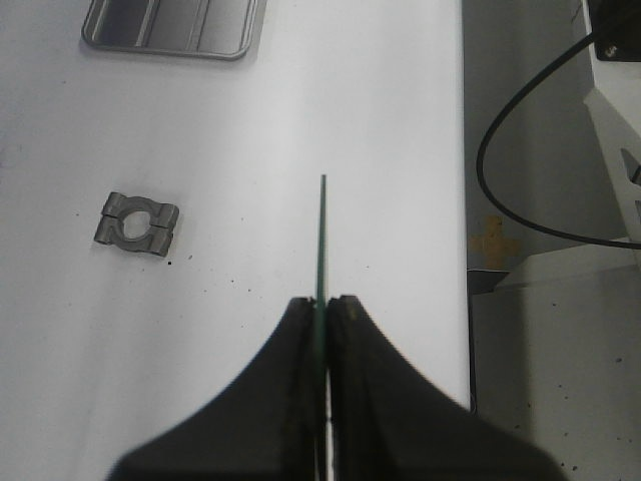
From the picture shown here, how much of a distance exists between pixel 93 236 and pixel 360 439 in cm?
33.6

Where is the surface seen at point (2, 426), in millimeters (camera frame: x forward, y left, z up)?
(317, 205, -134)

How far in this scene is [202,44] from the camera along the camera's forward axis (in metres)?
0.425

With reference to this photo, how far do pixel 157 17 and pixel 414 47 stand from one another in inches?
8.90

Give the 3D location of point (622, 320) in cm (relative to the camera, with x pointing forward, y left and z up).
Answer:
(58.4, -35.5, -12.0)

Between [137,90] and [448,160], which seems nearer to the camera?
[448,160]

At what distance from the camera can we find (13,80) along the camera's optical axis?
1.367 ft

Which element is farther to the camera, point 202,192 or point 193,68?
point 193,68

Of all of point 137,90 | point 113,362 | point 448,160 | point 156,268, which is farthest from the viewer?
point 137,90

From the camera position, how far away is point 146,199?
364 millimetres

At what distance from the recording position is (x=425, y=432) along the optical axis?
0.063 m

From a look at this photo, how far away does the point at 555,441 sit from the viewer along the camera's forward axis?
2.124 feet

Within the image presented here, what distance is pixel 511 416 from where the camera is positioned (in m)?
0.744

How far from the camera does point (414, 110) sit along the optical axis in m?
0.400

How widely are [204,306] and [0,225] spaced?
0.168 meters

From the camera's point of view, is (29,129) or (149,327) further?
(29,129)

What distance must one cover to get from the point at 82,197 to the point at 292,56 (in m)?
0.205

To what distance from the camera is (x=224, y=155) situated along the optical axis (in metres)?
0.388

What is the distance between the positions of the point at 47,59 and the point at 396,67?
11.72 inches

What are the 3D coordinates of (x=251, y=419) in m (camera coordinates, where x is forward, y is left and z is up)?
(0.067, 0.009, -0.027)

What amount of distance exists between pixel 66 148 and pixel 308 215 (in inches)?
7.90

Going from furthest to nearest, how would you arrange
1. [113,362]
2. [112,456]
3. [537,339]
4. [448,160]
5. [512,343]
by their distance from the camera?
[512,343] > [537,339] > [448,160] > [113,362] > [112,456]

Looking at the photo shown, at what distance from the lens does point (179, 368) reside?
32.9 cm
